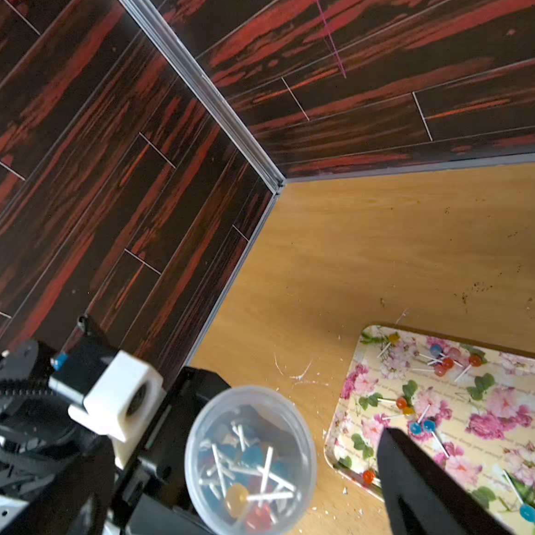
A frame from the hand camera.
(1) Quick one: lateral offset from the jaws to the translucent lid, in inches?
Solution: right: 0.1
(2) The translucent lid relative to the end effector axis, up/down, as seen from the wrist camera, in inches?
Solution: down: 1.5
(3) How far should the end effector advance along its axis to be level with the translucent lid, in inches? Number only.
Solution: 0.9
